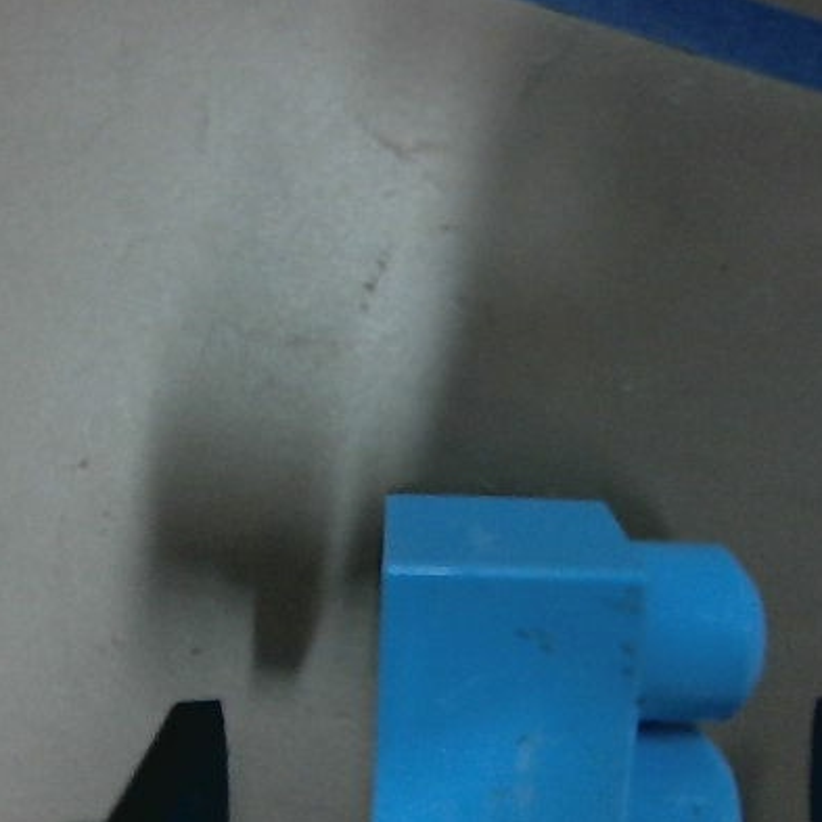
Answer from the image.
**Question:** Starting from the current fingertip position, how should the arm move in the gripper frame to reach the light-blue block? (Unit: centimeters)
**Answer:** Head 0.2 cm to the right, 2.2 cm up and 2.6 cm back.

